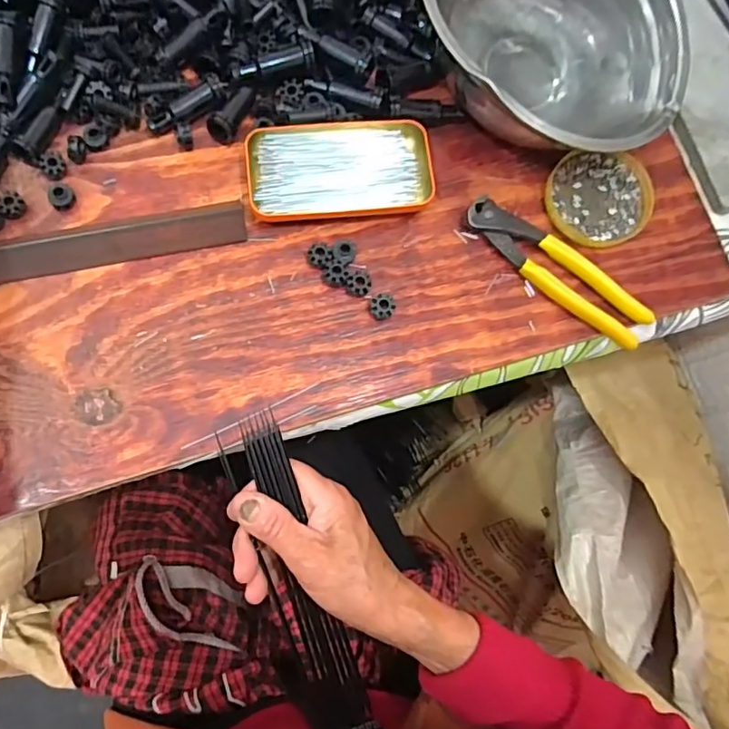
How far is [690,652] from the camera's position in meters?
0.584

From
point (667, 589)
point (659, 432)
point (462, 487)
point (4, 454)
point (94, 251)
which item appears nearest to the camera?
point (4, 454)

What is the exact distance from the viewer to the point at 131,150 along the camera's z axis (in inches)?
16.92

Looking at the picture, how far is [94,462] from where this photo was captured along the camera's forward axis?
1.205 ft

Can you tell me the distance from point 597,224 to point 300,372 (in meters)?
0.276

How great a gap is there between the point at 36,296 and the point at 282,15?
0.306 m

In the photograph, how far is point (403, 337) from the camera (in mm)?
434

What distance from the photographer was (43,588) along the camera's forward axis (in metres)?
0.842

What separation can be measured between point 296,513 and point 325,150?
292mm

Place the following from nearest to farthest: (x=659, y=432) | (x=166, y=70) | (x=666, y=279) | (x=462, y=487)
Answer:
(x=166, y=70)
(x=666, y=279)
(x=659, y=432)
(x=462, y=487)

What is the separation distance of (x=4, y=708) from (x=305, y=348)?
109.1cm

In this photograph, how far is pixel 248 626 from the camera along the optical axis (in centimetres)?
51.9

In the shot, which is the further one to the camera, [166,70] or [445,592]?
[445,592]

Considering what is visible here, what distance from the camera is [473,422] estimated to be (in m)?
1.026

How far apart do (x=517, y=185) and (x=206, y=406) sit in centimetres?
31.3

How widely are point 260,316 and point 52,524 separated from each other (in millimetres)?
705

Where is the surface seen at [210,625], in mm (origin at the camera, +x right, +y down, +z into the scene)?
(-156, 262, 511)

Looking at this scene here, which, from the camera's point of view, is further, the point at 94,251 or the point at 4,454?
the point at 94,251

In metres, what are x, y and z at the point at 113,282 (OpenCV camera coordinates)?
(-0.195, -0.063, 0.401)

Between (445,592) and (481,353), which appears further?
(445,592)

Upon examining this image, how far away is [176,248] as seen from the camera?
16.24 inches

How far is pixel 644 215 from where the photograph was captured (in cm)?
48.8

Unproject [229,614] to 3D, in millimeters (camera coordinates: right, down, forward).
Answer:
(-139, 254, 519)
